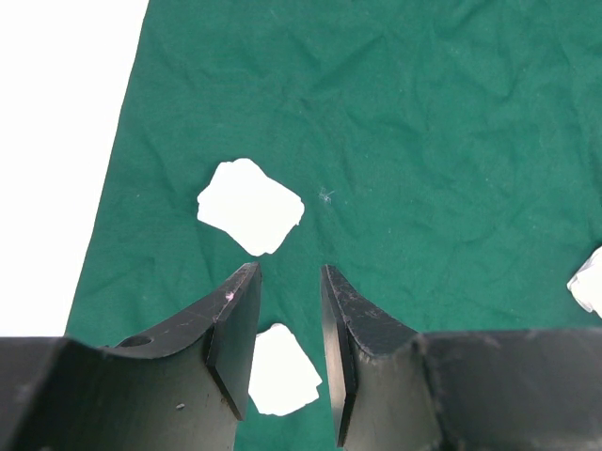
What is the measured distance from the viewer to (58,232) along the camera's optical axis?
25.2cm

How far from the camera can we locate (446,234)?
0.326 metres

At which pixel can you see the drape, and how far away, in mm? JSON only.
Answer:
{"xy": [423, 169], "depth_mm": 308}

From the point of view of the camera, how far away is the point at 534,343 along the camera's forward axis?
1.29 inches

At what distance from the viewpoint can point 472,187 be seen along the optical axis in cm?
32.3

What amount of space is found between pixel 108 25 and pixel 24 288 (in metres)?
0.187

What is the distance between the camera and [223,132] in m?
0.263

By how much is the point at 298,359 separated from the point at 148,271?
142mm

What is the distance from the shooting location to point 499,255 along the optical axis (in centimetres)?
34.5

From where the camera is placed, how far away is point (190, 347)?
2.72 inches

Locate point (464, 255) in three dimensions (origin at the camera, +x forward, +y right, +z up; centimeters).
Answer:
(33.6, 14.7, -2.2)

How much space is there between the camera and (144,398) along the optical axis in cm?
4.9

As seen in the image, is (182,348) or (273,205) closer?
(182,348)

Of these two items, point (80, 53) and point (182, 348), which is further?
point (80, 53)

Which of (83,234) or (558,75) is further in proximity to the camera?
(558,75)

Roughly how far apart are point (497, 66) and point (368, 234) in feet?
0.582

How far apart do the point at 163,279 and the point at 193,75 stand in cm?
14.8

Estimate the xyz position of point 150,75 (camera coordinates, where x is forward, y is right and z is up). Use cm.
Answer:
(24.4, -10.3, 10.4)
